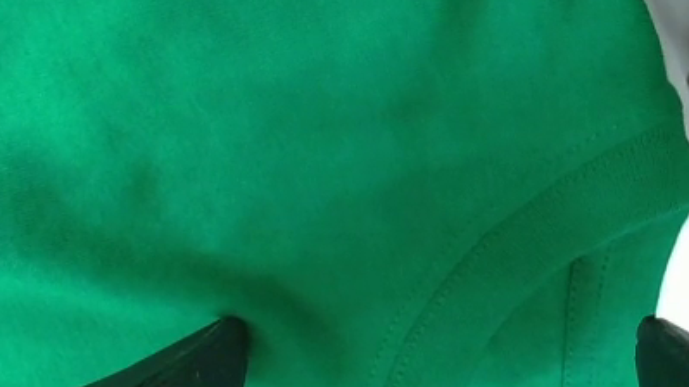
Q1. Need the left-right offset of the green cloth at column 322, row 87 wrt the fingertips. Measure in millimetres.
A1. Left: 23 millimetres.

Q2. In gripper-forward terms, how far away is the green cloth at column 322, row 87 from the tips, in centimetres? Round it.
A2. 3 centimetres.

